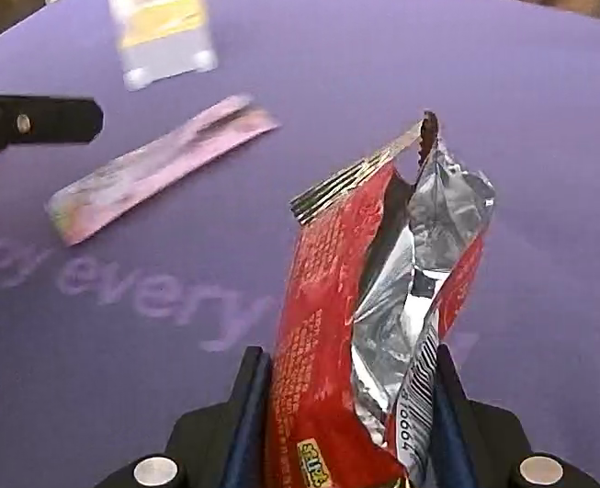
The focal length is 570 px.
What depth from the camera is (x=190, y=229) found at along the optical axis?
24.2 centimetres

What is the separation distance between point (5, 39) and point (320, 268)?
0.459m

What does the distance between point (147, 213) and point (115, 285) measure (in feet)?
0.135

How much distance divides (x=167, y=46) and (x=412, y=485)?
0.304 meters

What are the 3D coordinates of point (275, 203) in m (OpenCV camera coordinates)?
(-0.011, -0.017, 0.245)

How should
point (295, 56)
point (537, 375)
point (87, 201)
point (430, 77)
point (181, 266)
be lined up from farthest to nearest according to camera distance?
1. point (295, 56)
2. point (430, 77)
3. point (87, 201)
4. point (181, 266)
5. point (537, 375)

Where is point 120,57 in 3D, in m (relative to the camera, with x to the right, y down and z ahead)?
(-0.127, -0.129, 0.370)

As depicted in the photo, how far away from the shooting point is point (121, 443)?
17.6cm

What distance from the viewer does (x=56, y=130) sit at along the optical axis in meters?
0.201

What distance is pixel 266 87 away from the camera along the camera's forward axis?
0.312m

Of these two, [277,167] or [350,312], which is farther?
[277,167]

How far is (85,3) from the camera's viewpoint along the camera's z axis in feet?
1.514

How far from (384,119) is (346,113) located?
0.068 feet

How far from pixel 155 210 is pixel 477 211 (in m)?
0.177

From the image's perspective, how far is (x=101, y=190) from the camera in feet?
0.837

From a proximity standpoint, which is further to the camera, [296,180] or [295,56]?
[295,56]

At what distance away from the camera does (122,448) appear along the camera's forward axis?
0.175 m

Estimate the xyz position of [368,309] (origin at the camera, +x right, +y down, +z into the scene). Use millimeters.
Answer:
(12, 11, 96)

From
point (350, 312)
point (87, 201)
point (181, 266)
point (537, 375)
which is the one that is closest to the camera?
point (350, 312)

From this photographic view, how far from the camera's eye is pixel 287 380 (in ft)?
0.335

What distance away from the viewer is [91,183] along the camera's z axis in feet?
0.855

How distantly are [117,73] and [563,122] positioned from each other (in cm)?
27.6
